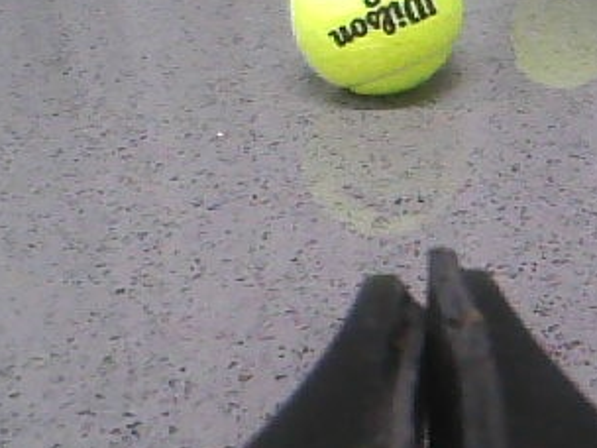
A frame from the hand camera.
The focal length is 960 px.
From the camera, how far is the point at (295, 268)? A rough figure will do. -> 287 millimeters.
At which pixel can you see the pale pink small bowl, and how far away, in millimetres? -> Not in frame.
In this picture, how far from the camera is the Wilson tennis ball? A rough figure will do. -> 353 millimeters.
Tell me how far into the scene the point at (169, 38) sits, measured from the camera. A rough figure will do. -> 476 millimeters.
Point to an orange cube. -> Orange cube not visible.
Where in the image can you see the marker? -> Can't see any marker.
